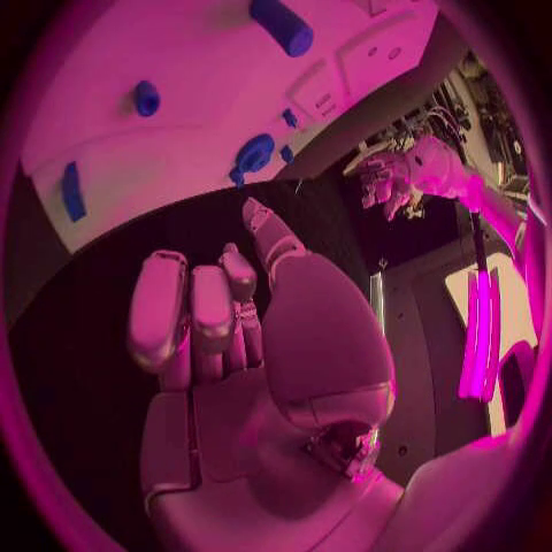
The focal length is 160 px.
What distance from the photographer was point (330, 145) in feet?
1.16

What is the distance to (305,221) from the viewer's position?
1132 millimetres

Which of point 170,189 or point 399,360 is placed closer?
point 170,189

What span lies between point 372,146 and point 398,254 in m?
1.79

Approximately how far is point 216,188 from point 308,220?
1.06 m

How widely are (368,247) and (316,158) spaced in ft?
8.31

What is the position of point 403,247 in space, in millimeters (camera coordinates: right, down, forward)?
(2210, -377, 2052)

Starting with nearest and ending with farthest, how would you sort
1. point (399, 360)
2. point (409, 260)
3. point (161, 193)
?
point (161, 193) < point (399, 360) < point (409, 260)

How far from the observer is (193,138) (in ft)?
0.37

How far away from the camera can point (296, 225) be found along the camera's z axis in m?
1.01

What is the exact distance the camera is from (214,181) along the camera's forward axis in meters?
0.21

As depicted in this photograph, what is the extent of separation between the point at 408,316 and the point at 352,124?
2279 mm

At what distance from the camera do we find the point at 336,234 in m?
1.61

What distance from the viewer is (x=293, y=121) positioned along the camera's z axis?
15.7cm

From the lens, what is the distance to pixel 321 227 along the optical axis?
1339mm

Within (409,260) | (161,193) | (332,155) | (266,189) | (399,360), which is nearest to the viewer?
(161,193)

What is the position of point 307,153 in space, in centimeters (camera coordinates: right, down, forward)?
(8.8, -24.2, 33.4)

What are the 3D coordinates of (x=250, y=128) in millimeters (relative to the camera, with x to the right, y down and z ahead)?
(-25, -139, 150)

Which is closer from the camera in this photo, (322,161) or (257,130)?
(257,130)

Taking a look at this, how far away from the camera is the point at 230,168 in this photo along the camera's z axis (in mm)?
207

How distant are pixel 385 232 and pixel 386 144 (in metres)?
1.52

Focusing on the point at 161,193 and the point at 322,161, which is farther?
the point at 322,161

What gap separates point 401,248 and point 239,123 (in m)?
2.97
